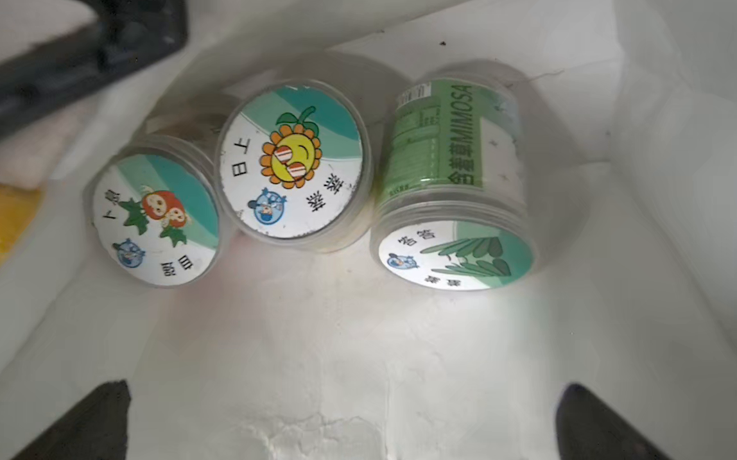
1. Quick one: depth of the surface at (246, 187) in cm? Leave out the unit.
21.3
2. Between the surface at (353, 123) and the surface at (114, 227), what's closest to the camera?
surface at (353, 123)
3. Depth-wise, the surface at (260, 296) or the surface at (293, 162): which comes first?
surface at (293, 162)
